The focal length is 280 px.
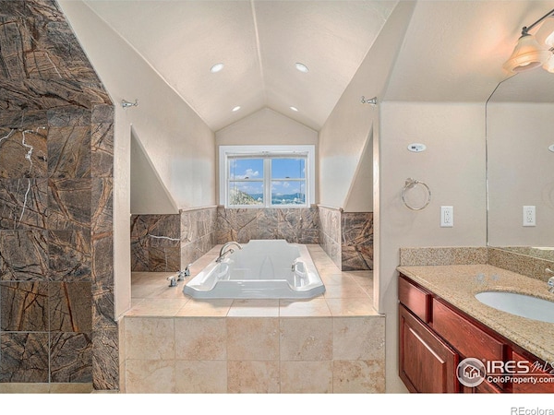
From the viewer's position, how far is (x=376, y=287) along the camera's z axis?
6.10ft

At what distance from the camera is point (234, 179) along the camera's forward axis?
15.0 ft

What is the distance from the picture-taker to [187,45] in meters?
2.11

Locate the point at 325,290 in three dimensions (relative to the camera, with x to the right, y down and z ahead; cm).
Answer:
(39, 67, 225)

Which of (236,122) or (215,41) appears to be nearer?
(215,41)

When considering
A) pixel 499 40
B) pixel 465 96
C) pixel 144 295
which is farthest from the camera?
pixel 144 295

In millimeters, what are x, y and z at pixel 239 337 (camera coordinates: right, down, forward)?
(-238, 832, 1773)

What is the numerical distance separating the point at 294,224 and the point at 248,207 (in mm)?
775

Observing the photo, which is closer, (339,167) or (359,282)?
(359,282)

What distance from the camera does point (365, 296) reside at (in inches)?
84.2

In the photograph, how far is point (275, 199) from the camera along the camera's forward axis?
180 inches

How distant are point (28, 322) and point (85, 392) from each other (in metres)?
0.62

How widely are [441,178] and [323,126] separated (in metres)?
2.38

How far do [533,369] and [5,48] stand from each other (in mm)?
2523

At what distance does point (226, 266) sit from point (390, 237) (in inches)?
75.4

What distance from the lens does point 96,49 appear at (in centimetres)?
151

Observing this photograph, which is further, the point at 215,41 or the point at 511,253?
the point at 215,41

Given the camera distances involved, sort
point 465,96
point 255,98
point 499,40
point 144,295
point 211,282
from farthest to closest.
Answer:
point 255,98
point 211,282
point 144,295
point 465,96
point 499,40

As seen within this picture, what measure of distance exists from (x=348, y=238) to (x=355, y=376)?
1.38 metres

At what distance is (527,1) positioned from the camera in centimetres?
128

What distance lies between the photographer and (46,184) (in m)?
1.86

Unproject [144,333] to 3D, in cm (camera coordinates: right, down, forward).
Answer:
(-85, 81, 179)

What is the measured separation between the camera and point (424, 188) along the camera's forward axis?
176 cm
